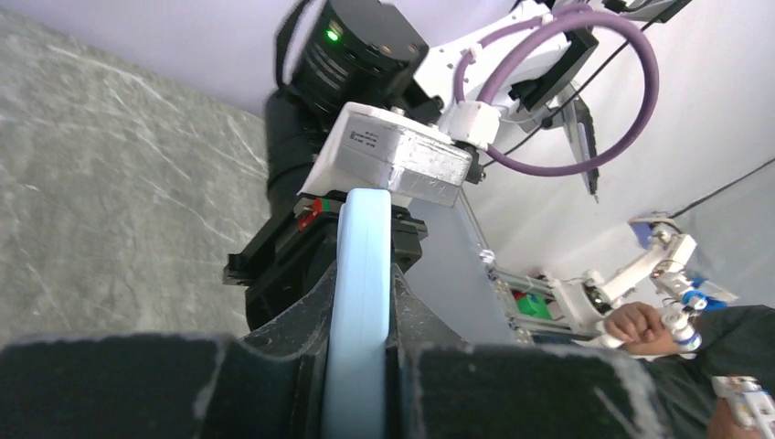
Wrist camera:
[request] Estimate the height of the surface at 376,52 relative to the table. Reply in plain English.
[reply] Its height is 33.4cm.
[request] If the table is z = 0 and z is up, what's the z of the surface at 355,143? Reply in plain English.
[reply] It's 32.1cm up.
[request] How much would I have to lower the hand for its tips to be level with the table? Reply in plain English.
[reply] The tips are 29.9cm up.
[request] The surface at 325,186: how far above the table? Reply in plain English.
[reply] It's 28.9cm up.
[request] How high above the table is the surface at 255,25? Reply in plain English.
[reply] It's 12.1cm up.
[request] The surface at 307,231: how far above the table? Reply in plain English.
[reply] Its height is 27.1cm.
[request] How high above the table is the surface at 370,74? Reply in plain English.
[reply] Its height is 32.3cm.
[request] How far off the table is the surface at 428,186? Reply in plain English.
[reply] It's 33.0cm up.
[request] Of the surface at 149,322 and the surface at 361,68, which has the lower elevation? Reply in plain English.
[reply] It's the surface at 149,322.
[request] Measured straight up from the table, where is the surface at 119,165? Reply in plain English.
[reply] Its height is 0.0cm.
